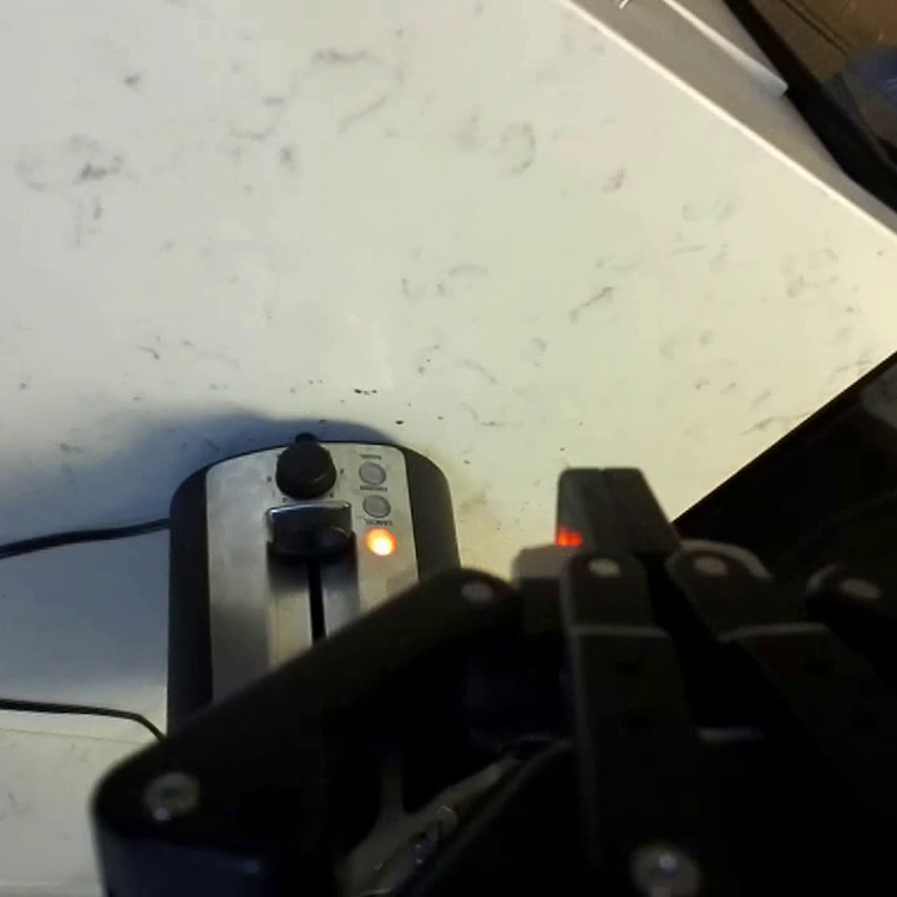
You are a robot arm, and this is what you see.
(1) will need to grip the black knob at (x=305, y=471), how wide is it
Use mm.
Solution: 28 mm.
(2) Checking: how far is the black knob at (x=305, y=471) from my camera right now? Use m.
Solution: 0.430 m.
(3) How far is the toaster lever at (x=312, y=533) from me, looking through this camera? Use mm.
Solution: 428 mm.
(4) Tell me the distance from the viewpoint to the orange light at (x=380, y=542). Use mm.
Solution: 428 mm.
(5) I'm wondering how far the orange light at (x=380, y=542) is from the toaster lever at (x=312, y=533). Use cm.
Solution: 3.2 cm.
